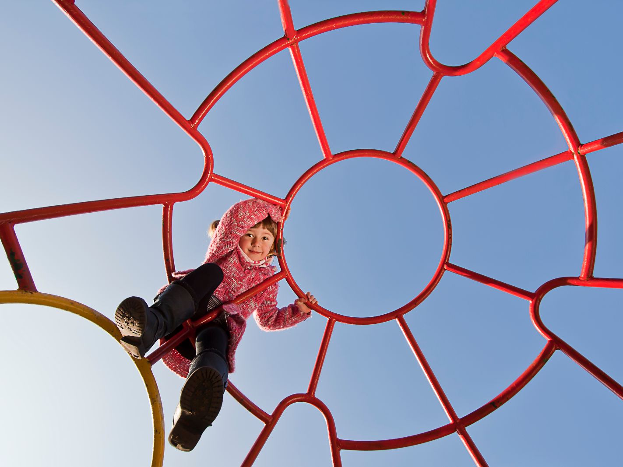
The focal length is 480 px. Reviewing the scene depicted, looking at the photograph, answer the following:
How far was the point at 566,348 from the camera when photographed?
3.03m

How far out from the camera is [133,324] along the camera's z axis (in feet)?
6.79

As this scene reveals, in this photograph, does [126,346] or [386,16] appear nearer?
[126,346]

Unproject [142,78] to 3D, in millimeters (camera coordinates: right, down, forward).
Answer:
(-892, -823, 2558)

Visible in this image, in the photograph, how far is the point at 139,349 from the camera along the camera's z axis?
6.84 ft

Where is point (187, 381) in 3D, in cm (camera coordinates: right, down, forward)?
(-60, 72, 232)

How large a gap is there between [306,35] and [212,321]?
190cm

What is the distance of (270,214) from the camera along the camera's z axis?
3.54 metres

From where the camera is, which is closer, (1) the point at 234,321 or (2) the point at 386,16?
(2) the point at 386,16

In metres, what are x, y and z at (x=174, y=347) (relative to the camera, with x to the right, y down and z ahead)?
(-0.83, 0.69, 2.90)

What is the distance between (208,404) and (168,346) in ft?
2.11

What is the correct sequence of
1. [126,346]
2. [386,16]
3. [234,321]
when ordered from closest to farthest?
[126,346] → [386,16] → [234,321]

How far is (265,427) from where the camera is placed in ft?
10.5

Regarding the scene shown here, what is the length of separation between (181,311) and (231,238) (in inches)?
38.2

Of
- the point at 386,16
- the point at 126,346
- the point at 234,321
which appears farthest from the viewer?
the point at 234,321

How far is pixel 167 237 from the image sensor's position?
11.7 ft

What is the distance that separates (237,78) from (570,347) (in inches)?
106

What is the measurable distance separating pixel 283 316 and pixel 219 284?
86cm

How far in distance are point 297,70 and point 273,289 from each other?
1609mm

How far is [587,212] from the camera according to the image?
111 inches

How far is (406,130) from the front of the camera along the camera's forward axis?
320cm

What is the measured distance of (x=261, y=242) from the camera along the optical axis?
11.7 ft

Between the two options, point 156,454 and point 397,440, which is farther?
point 397,440
